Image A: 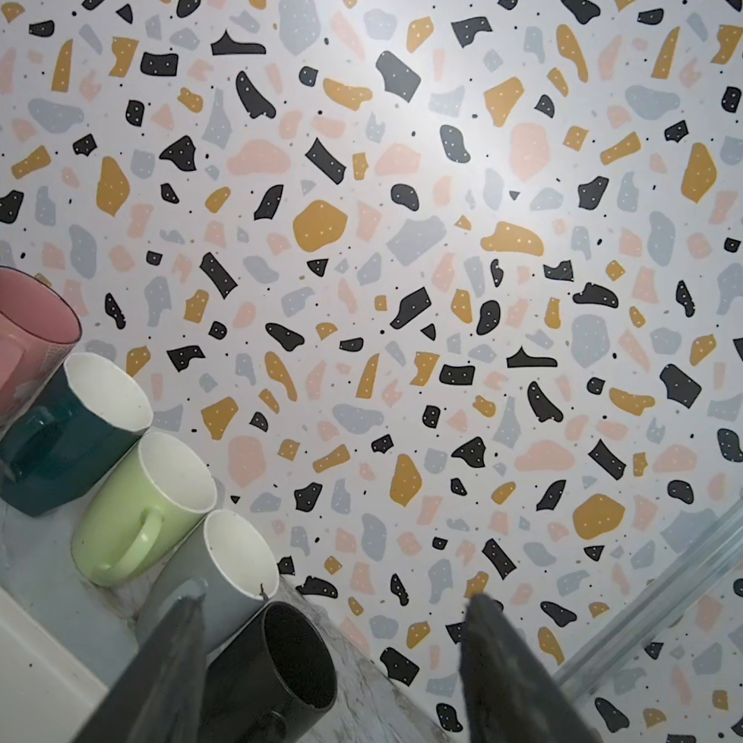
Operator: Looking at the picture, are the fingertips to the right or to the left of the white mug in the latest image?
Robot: right
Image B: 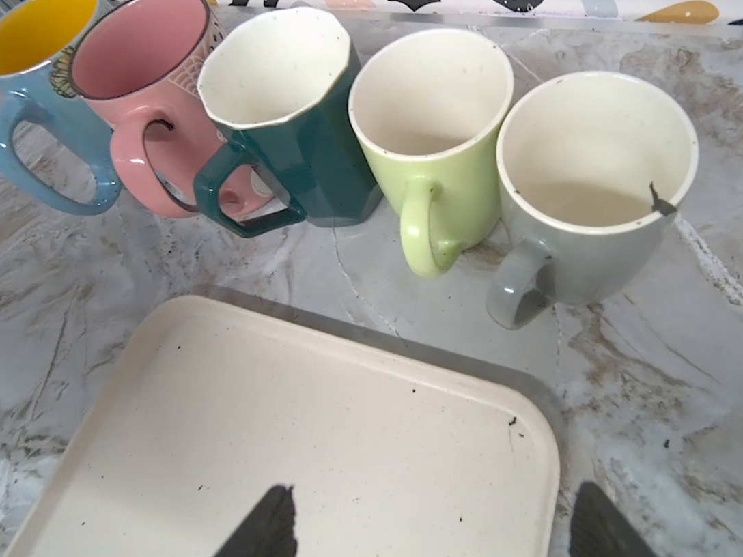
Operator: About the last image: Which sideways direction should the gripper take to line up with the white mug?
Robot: right
